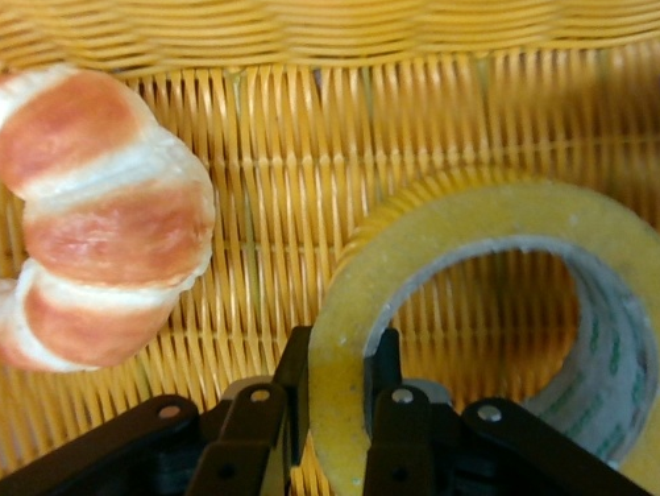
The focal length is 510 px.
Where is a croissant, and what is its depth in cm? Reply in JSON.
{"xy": [117, 213], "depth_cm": 14.3}
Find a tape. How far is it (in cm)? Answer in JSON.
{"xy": [630, 393], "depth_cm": 14.5}
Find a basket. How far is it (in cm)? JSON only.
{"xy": [493, 13], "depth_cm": 16.0}
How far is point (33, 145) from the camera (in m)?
0.143
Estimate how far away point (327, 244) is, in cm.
19.2
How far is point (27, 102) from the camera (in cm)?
14.6
